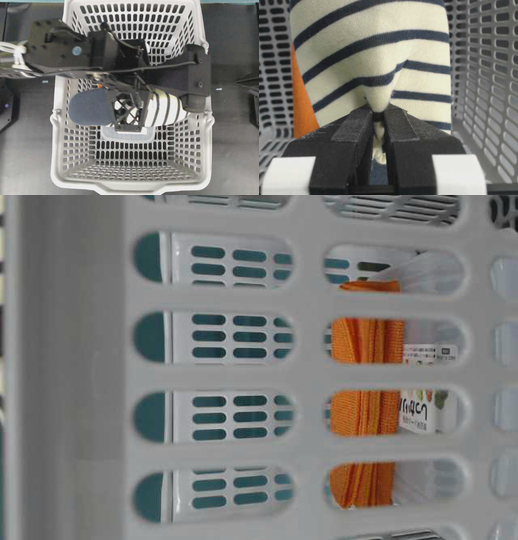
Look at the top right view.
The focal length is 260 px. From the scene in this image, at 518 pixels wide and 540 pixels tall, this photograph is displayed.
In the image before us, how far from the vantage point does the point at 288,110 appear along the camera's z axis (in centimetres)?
52.5

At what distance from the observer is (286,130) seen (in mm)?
548

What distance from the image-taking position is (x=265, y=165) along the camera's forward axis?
18.21 inches

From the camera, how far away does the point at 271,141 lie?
1.747 ft

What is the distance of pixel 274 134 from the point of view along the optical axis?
0.539 metres

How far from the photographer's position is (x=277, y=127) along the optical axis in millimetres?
539

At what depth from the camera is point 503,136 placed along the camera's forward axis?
36.7 cm

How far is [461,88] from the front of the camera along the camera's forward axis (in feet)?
1.676

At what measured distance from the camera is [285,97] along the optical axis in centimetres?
51.5
